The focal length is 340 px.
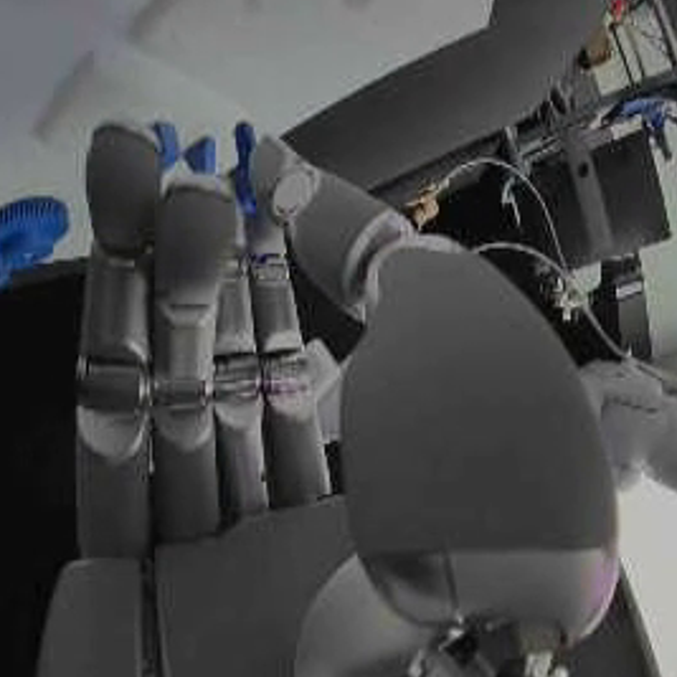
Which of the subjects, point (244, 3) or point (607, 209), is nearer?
point (244, 3)

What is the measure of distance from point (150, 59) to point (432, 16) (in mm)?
159

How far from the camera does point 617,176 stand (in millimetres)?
839

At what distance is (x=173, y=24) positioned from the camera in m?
0.099

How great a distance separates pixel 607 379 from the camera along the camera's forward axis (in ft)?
1.120

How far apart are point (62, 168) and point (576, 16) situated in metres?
0.397

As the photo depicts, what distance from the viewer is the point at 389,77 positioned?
0.228 m

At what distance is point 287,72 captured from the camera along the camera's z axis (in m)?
0.167

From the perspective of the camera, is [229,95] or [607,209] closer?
[229,95]

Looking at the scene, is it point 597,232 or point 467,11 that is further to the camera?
point 597,232

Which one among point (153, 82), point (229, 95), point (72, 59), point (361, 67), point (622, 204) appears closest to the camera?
point (72, 59)

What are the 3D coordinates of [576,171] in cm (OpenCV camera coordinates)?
(80.3, -43.0, 91.8)

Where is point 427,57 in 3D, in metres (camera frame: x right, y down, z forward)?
(0.068, -0.168, 0.215)

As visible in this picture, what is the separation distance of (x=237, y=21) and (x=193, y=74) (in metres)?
0.034

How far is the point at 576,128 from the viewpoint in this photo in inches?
34.16

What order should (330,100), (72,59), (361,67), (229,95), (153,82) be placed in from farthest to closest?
(330,100)
(361,67)
(229,95)
(153,82)
(72,59)

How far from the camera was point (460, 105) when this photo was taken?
0.349 meters

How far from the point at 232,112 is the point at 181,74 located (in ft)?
0.186

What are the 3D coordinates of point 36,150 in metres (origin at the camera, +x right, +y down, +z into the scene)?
(-0.148, -0.071, 0.115)

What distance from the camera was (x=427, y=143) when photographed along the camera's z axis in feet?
1.534

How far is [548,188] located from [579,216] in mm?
131

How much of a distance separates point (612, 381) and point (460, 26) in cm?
35.8

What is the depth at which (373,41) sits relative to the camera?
0.559 feet
